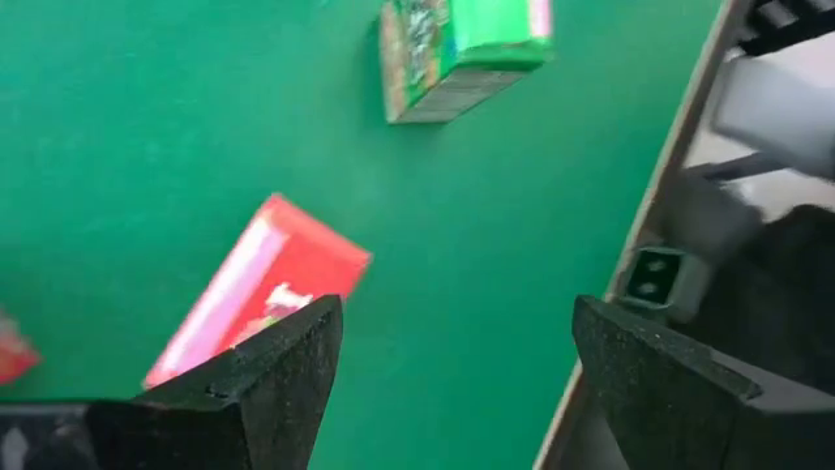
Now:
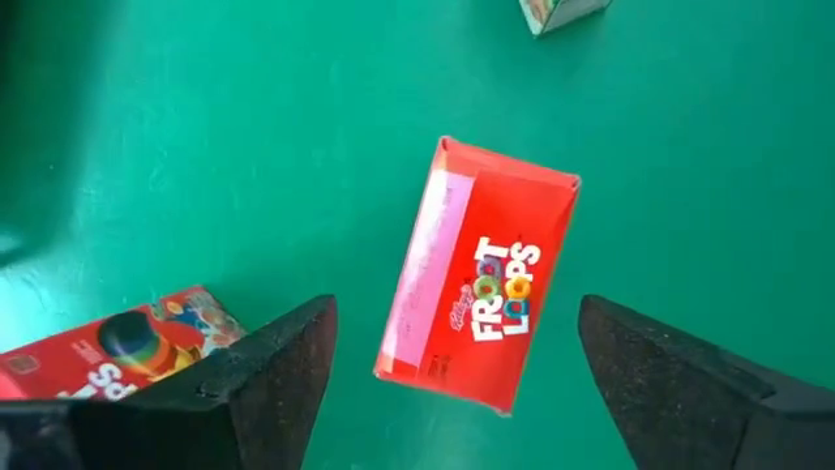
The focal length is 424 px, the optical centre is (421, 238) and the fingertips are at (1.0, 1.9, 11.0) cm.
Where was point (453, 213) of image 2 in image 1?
[263, 258]
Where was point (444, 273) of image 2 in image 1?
[241, 304]
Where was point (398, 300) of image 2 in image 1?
[194, 318]
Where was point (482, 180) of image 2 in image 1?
[294, 239]
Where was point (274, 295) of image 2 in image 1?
[50, 286]
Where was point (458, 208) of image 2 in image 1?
[269, 255]
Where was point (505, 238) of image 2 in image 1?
[301, 287]
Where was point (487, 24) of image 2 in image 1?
[354, 97]
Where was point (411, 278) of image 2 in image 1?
[212, 301]
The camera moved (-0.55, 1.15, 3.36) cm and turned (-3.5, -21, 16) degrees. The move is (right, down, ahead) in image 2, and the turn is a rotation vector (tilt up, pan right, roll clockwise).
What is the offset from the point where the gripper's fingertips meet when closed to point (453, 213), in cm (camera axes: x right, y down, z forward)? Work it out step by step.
Match in image 1: (263, 258)
Lens distortion: small
Corrected for the turn = (263, 258) rotated by (3.5, 21, -16) degrees = (431, 251)
Parallax in y = 251 - 213 = 38 px
Pixels from centre = 251 - 238 = 13 px
Depth = (focal length * move down - pixels from centre * move ahead) / parallax = (424 * 1.15 - 13 * 3.36) / 38 = (487.6 - 43.68) / 38 = 443.92 / 38 = 11.7 cm
Right of the camera = (x - centre x) * depth / focal length = (453 - 421) * 11.7 / 424 = 0.9 cm
Down from the camera = (y - centre y) * depth / focal length = (213 - 238) * 11.7 / 424 = -0.7 cm
Offset = (right, down, depth) - fingertips = (0.9, -0.7, 11.7) - (1.0, 1.9, 11.0) = (-0.1, -2.6, 0.7) cm
If I closed now, would that point be between the fingertips? no
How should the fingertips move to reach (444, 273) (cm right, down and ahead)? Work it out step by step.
Match in image 1: (241, 304)
Lens distortion: small
Corrected for the turn = (241, 304) rotated by (3.5, 21, -16) degrees = (424, 296)
Parallax in y = 296 - 273 = 23 px
Pixels from centre = 296 - 238 = 58 px
Depth = (focal length * move down - pixels from centre * move ahead) / parallax = (424 * 1.15 - 58 * 3.36) / 23 = (487.6 - 194.88) / 23 = 292.72 / 23 = 12.7 cm
Right of the camera = (x - centre x) * depth / focal length = (444 - 421) * 12.7 / 424 = 0.7 cm
Down from the camera = (y - centre y) * depth / focal length = (273 - 238) * 12.7 / 424 = 1.0 cm
Offset = (right, down, depth) - fingertips = (0.7, 1.0, 12.7) - (1.0, 1.9, 11.0) = (-0.3, -0.9, 1.7) cm
If I closed now, would that point be between the fingertips? no
